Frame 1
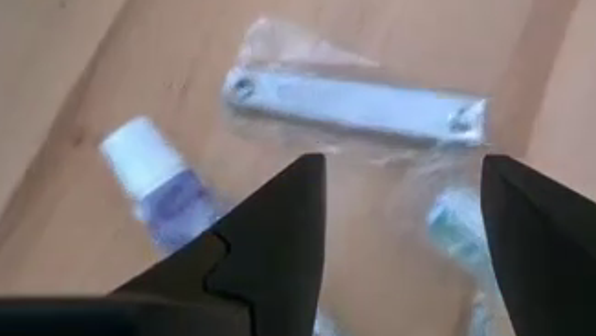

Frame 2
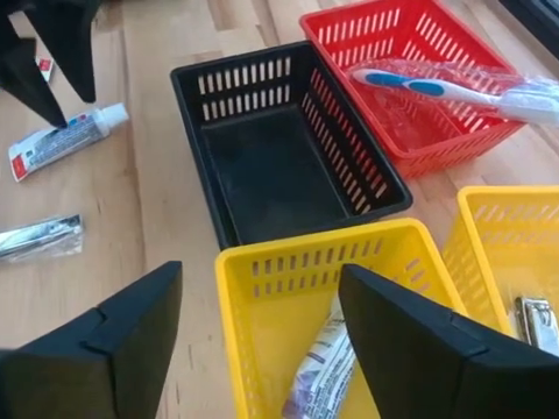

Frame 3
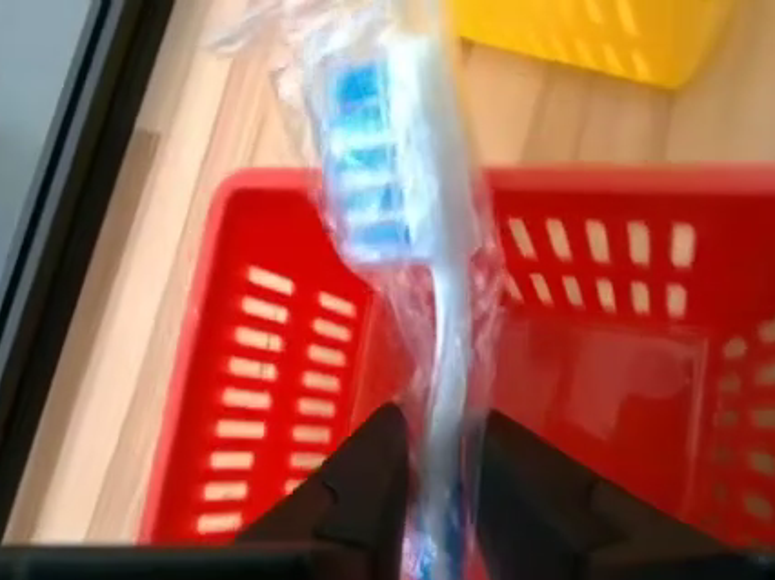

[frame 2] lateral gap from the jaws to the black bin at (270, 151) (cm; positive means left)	-2
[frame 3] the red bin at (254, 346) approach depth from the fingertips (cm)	3
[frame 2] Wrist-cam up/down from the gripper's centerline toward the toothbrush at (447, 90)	up
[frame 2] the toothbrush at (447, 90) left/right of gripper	right
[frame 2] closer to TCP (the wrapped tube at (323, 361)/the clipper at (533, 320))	wrapped tube
